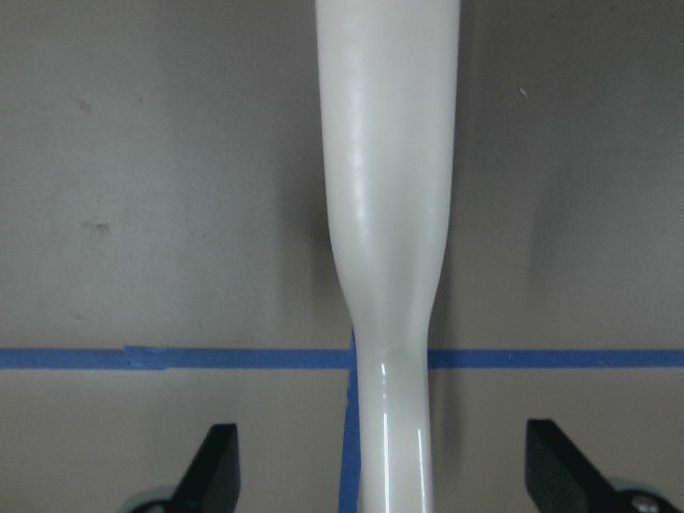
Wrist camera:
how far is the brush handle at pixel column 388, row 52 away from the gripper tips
117 millimeters.

